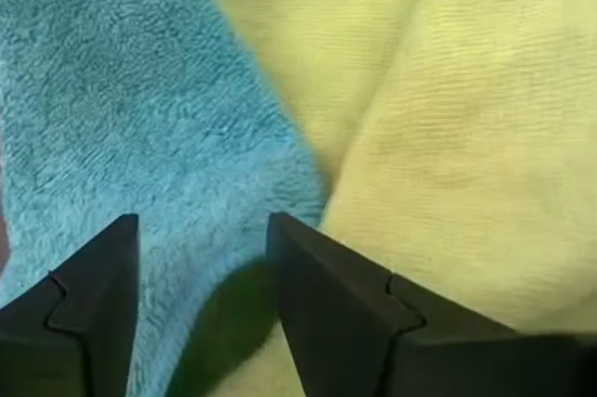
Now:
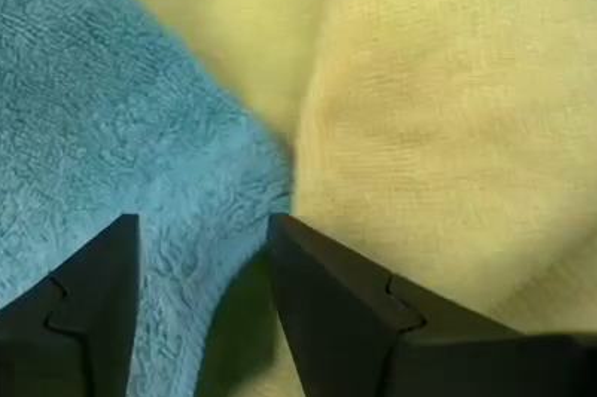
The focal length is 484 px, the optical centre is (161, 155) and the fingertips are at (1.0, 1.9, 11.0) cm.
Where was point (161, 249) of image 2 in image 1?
[181, 239]
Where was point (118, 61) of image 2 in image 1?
[185, 56]
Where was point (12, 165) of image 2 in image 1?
[63, 128]
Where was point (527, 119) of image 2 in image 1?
[565, 182]
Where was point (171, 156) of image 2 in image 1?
[212, 155]
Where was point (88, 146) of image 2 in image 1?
[137, 127]
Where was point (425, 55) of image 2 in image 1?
[478, 111]
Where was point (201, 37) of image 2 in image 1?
[268, 52]
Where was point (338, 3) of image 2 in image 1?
[405, 51]
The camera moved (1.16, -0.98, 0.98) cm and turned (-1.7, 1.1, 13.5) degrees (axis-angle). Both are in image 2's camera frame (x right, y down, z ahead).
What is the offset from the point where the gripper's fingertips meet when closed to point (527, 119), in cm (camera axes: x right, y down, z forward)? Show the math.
Match in image 1: (565, 182)
Lens distortion: small
Without the rotation = (565, 182) rotated by (1.7, -1.1, -13.5) degrees = (544, 75)
Parallax in y = 75 - 119 = -44 px
Pixels from centre = 75 - 155 = -80 px
Depth = (focal length * move down - pixels from centre * move ahead) / parallax = (484 * (-0.98) - (-80) * 0.98) / (-44) = (-474.32 - (-78.4)) / (-44) = -395.92 / (-44) = 9.0 cm
Right of the camera = (x - centre x) * depth / focal length = (527 - 161) * 9.0 / 484 = 6.8 cm
Down from the camera = (y - centre y) * depth / focal length = (119 - 155) * 9.0 / 484 = -0.7 cm
Offset = (right, down, depth) - fingertips = (6.8, -0.7, 9.0) - (1.0, 1.9, 11.0) = (5.8, -2.6, -2.0) cm
Between the fingers? no
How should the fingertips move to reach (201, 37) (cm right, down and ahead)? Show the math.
Match in image 1: (268, 52)
Lens distortion: small
Without the rotation = (268, 52) rotated by (1.7, -1.1, -13.5) degrees = (230, 16)
Parallax in x = 230 - 201 = 29 px
Pixels from centre = 230 - 161 = 69 px
Depth = (focal length * move right - pixels from centre * move ahead) / parallax = (484 * 1.16 - 69 * 0.98) / 29 = (561.44 - 67.62) / 29 = 493.82 / 29 = 17.0 cm
Right of the camera = (x - centre x) * depth / focal length = (201 - 161) * 17.0 / 484 = 1.4 cm
Down from the camera = (y - centre y) * depth / focal length = (37 - 155) * 17.0 / 484 = -4.1 cm
Offset = (right, down, depth) - fingertips = (1.4, -4.1, 17.0) - (1.0, 1.9, 11.0) = (0.4, -6.0, 6.0) cm
Between the fingers? no
